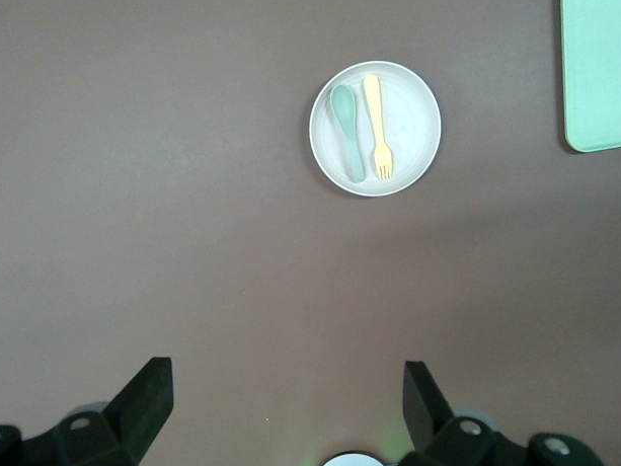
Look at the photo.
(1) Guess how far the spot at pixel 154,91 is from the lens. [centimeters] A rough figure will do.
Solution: The spot at pixel 154,91 sits about 61 centimeters away.
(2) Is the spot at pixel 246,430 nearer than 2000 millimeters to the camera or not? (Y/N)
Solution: Y
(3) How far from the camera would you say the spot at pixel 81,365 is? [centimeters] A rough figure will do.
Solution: Roughly 69 centimeters from the viewpoint.
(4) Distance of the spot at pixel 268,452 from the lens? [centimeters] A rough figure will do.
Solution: The depth is 72 centimeters.
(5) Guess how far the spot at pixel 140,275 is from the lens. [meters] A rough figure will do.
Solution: It's roughly 0.66 meters from the lens.
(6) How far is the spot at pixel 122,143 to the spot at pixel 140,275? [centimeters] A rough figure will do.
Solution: Around 22 centimeters, point to point.
